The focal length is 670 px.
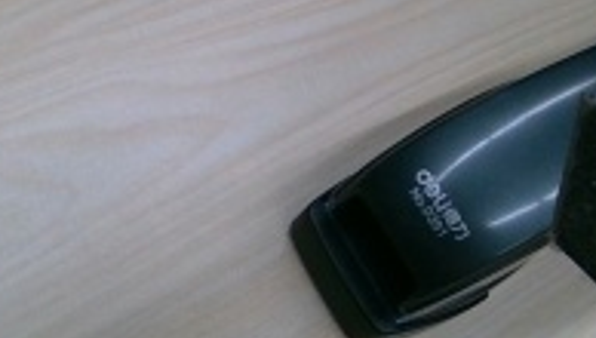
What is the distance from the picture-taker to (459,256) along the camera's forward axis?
0.614ft

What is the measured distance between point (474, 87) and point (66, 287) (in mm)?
175

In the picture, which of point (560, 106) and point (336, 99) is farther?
point (336, 99)

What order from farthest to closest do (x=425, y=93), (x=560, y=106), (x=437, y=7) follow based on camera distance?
1. (x=437, y=7)
2. (x=425, y=93)
3. (x=560, y=106)

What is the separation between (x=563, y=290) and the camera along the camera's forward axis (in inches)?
9.58

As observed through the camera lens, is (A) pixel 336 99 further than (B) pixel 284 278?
Yes

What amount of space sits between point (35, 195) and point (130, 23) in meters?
0.076

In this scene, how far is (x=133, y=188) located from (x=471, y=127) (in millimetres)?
104

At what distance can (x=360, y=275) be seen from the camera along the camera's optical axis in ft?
0.676

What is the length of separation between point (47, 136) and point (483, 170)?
0.133 meters

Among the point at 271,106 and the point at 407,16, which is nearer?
the point at 271,106

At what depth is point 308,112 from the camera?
0.243 metres

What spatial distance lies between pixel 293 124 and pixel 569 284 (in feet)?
0.358

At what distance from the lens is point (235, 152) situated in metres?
0.226

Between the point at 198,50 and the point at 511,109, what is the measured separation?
108 mm

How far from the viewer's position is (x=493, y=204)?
0.193m

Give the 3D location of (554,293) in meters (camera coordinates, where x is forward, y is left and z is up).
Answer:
(0.242, -0.085, -0.041)

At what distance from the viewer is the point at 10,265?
7.30 inches

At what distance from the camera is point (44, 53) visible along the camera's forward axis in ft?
0.719

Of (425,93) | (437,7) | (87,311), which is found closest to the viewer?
(87,311)

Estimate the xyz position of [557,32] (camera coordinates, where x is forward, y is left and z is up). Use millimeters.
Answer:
(306, -113, 61)

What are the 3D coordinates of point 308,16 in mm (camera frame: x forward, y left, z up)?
(264, -4, 61)

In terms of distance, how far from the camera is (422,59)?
10.75 inches
